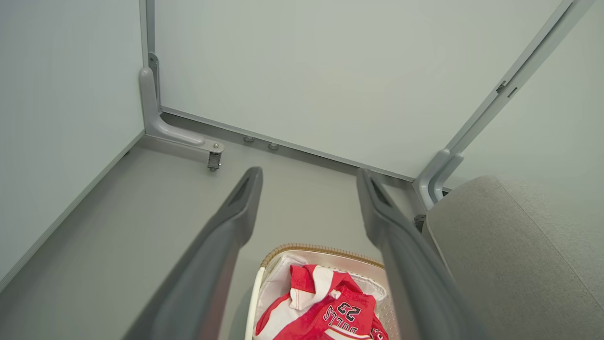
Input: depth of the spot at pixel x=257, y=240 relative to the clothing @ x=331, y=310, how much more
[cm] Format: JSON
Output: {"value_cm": 19.4}
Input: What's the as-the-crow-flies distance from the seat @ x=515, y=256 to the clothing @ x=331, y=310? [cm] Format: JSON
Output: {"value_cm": 39.2}
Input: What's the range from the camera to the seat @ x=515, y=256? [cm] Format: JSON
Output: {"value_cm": 44.5}
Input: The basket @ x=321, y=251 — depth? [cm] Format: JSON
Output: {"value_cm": 47.6}
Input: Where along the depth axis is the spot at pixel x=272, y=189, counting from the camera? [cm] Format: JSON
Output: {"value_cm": 78.2}
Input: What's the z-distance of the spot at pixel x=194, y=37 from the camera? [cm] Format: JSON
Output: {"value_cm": 64.6}
